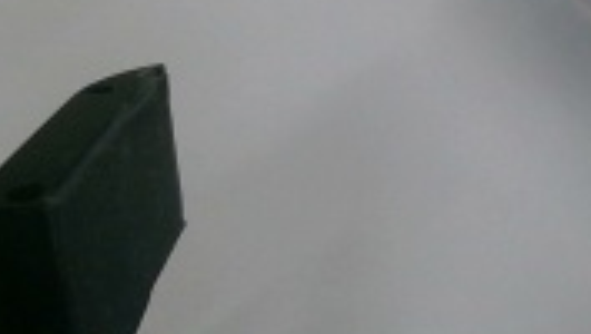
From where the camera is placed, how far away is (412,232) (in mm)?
176

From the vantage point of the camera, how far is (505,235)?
0.590ft

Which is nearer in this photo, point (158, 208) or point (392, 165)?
point (158, 208)

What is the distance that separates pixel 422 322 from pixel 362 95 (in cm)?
6.1

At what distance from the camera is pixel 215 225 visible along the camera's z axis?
0.17 metres

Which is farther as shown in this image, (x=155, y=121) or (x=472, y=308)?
(x=472, y=308)

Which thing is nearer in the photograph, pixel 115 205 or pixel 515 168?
pixel 115 205

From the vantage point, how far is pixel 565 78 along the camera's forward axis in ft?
0.67

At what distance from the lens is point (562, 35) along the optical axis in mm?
213

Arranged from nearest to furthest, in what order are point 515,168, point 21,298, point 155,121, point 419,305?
point 21,298 → point 155,121 → point 419,305 → point 515,168

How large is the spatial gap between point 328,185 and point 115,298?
95mm

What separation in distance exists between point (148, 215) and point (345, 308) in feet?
0.25

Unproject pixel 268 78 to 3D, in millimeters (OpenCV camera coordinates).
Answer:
(-6, -23, 189)

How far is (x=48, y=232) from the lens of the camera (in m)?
0.07

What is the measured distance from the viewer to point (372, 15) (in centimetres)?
20.3

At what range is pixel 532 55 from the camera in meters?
0.21

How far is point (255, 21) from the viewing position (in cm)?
19.6

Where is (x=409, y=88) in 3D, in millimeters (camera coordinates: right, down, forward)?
(31, -21, 195)

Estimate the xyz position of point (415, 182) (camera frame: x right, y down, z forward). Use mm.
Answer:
(31, 4, 182)

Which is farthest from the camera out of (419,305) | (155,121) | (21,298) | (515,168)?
(515,168)

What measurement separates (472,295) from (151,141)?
10.1 centimetres
